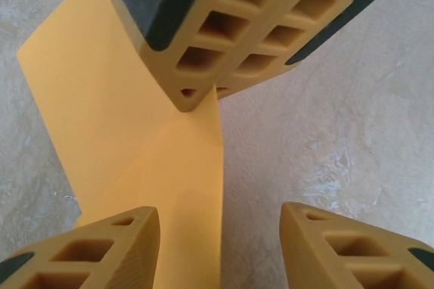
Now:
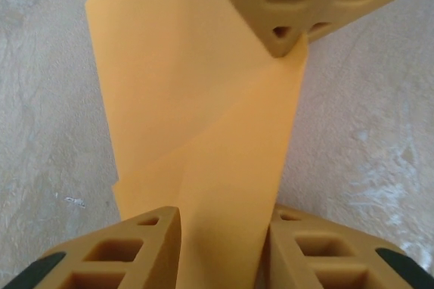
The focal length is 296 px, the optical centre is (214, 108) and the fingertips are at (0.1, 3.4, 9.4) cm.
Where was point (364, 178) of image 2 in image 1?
[314, 176]
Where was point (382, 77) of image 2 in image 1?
[327, 104]
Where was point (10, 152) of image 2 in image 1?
[5, 155]
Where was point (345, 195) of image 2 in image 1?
[300, 188]
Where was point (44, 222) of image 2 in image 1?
[43, 218]
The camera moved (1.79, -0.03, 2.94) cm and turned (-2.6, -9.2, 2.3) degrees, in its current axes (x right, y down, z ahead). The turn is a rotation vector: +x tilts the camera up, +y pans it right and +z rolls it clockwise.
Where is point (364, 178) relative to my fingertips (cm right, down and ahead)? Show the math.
Match in image 1: (314, 176)
Lens distortion: small
Without the rotation = (314, 176) rotated by (2.6, 9.2, -2.3) degrees = (372, 161)
Parallax in y = 161 - 178 = -17 px
Pixels from centre = 161 - 108 = 53 px
Depth = (focal length * move down - pixels from centre * move ahead) / parallax = (296 * (-0.03) - 53 * 2.94) / (-17) = (-8.88 - 155.82) / (-17) = -164.7 / (-17) = 9.7 cm
Right of the camera = (x - centre x) * depth / focal length = (364 - 214) * 9.7 / 296 = 4.9 cm
Down from the camera = (y - centre y) * depth / focal length = (178 - 108) * 9.7 / 296 = 2.3 cm
Offset = (right, down, depth) - fingertips = (4.9, 2.3, 9.7) - (0.1, 3.4, 9.4) = (4.8, -1.1, 0.3) cm
Between the fingers? maybe
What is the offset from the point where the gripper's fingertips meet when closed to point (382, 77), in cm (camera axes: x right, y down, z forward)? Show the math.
Match in image 1: (327, 104)
Lens distortion: small
Without the rotation = (327, 104) rotated by (2.6, 9.2, -2.3) degrees = (385, 84)
Parallax in y = 84 - 77 = 7 px, too small to triangulate
Depth: about 10.0 cm
Right of the camera = (x - centre x) * depth / focal length = (382 - 214) * 10.0 / 296 = 5.7 cm
Down from the camera = (y - centre y) * depth / focal length = (77 - 108) * 10.0 / 296 = -1.0 cm
Offset = (right, down, depth) - fingertips = (5.7, -1.0, 10.0) - (0.1, 3.4, 9.4) = (5.6, -4.4, 0.6) cm
Between the fingers? no
